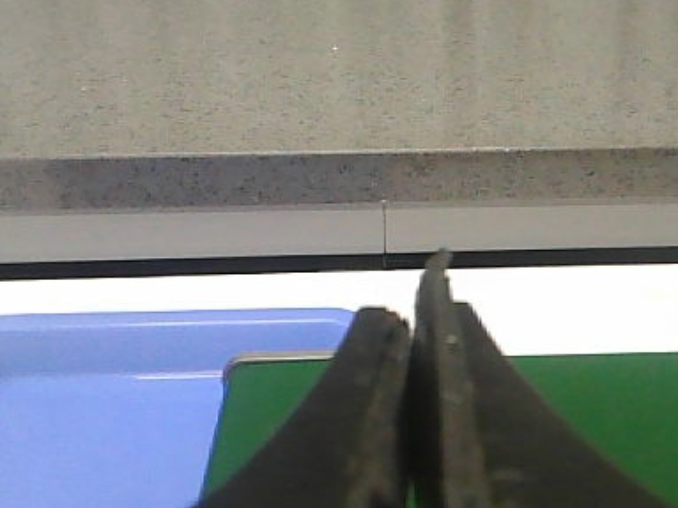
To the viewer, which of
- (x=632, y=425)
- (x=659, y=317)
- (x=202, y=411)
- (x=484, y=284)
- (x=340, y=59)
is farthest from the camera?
(x=340, y=59)

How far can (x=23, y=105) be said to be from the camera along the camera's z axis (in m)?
0.646

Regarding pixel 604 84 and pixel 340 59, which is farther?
pixel 340 59

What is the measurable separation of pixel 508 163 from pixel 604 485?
50.3 cm

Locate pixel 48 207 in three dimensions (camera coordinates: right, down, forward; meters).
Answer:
(-0.191, -0.032, 0.597)

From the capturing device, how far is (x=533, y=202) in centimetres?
57.8

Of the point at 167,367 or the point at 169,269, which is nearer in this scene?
the point at 167,367

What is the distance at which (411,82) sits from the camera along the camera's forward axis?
2.148 feet

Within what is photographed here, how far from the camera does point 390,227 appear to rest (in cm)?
60.0

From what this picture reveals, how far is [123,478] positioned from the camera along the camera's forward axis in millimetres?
471

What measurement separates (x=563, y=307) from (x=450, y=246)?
9.0 centimetres

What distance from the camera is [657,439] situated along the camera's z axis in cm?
37.9

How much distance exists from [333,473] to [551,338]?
488 mm

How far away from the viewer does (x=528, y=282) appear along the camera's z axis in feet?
1.950

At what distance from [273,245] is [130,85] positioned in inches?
6.93

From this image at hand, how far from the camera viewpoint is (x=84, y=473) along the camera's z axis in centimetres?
47.7

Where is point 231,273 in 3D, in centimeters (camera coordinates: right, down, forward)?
(-7.6, 1.3, 62.6)

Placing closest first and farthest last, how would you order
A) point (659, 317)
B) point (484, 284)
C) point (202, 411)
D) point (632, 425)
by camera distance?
point (632, 425), point (202, 411), point (659, 317), point (484, 284)

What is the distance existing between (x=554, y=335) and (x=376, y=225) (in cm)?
14.1

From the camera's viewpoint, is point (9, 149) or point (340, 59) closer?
point (9, 149)

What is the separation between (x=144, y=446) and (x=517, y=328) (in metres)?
0.232

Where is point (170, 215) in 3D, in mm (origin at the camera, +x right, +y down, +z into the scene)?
(-113, -27, 601)

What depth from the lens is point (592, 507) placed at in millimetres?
68
